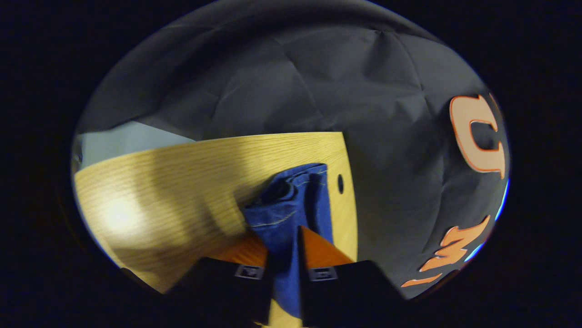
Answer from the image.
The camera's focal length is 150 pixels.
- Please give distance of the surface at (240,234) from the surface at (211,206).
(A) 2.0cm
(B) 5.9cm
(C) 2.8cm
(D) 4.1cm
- (D)
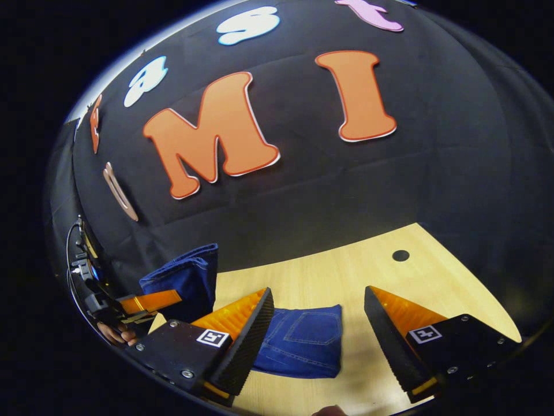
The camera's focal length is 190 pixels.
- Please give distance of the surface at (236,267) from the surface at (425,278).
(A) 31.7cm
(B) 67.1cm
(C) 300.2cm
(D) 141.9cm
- (B)
